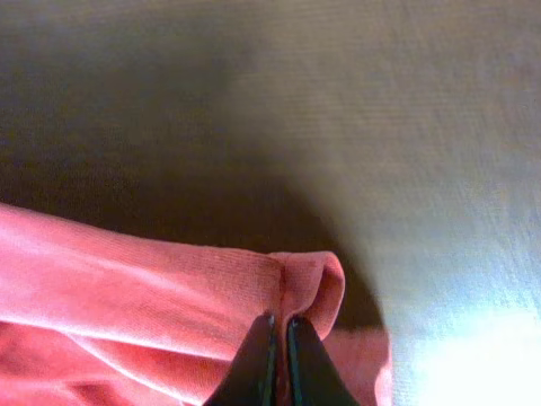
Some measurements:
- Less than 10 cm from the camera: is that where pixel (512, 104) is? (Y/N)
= N
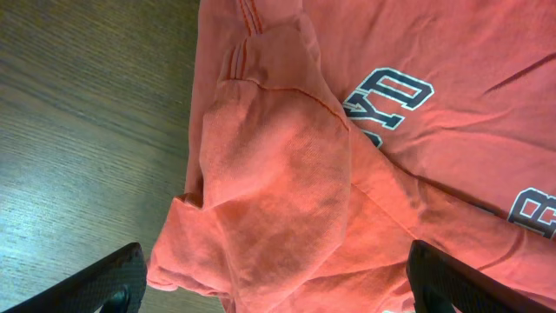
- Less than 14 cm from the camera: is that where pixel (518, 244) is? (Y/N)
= N
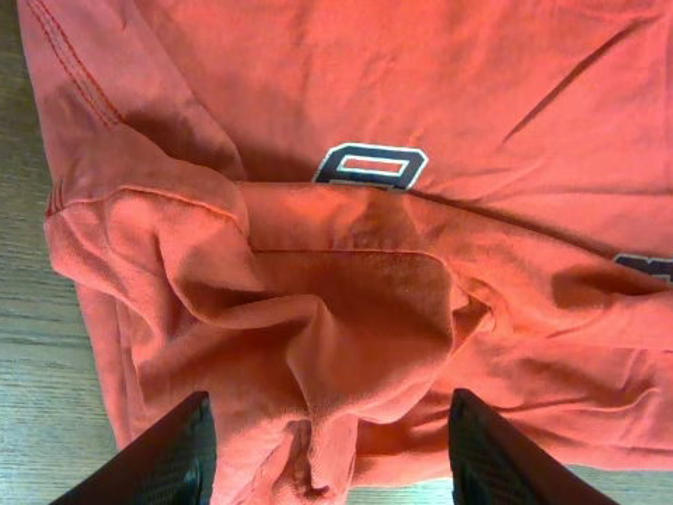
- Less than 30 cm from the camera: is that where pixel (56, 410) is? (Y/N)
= Y
